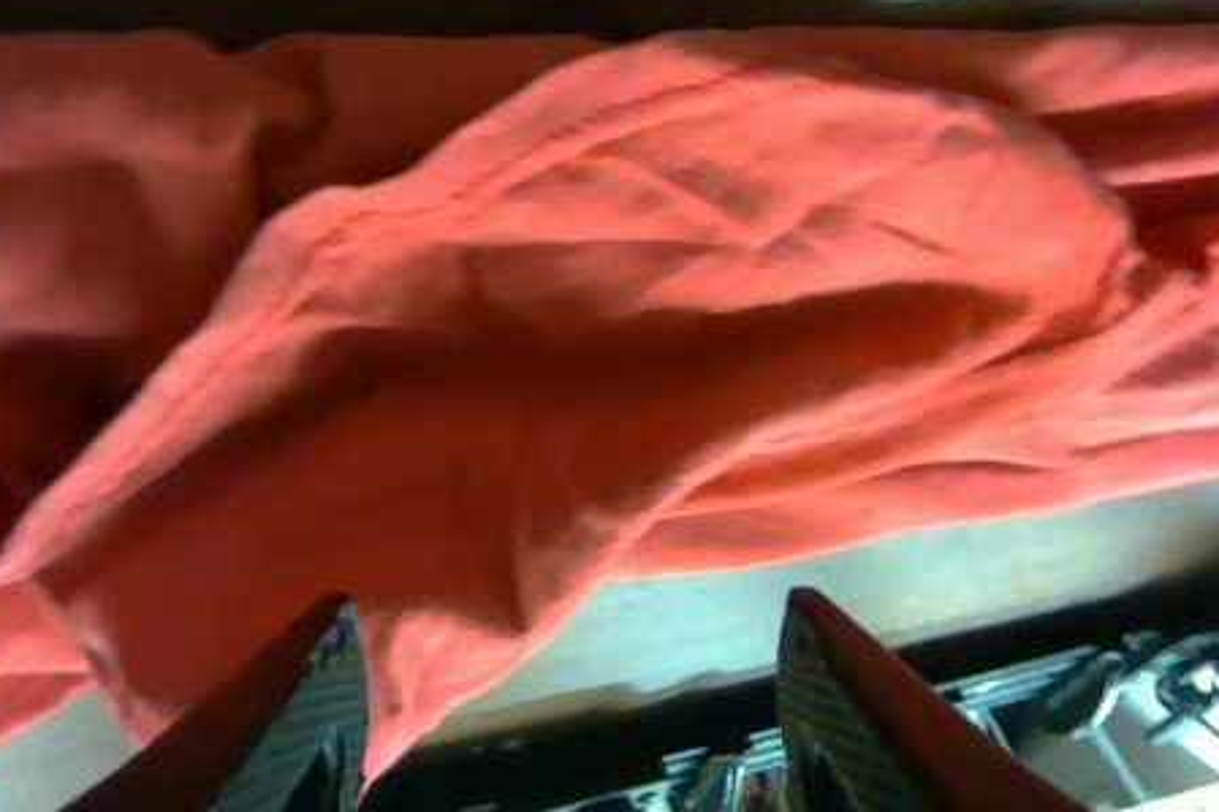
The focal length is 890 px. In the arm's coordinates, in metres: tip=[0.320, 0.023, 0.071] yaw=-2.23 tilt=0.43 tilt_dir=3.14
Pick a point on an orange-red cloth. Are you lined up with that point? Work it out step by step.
Orange-red cloth: at (462, 324)
Spot straight below the gripper: (458, 240)
Gap right in the image ≈ 0.000 m
Gap up in the image ≈ -0.021 m
Image right, in the arm's axes = (cos(yaw), sin(yaw)) = (cos(-2.23), sin(-2.23)) = (-0.612, -0.790)
Image up, in the arm's axes = (-sin(yaw), cos(yaw)) = (0.790, -0.612)
Move = gap right * image right + gap up * image up = 0.000 * (-0.612, -0.790) + (-0.021) * (0.790, -0.612) = (-0.017, 0.013) m
New position = tip + move = (0.320, 0.023) + (-0.017, 0.013) = (0.303, 0.036) m
Length of the move = sqrt((-0.017)^2 + 0.013^2) = 0.021 m
Lined up (within 0.02 m)? 0.021 >= 0.02, so no
